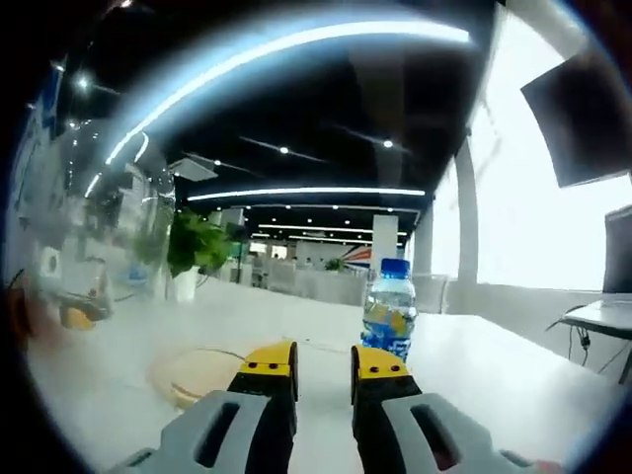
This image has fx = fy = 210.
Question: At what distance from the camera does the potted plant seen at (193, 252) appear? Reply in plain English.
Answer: I'd say 0.54 m.

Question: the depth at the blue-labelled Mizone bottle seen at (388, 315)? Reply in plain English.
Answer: About 0.23 m from the camera.

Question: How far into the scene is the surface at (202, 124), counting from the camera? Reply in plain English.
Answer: It's about 2.45 m away.

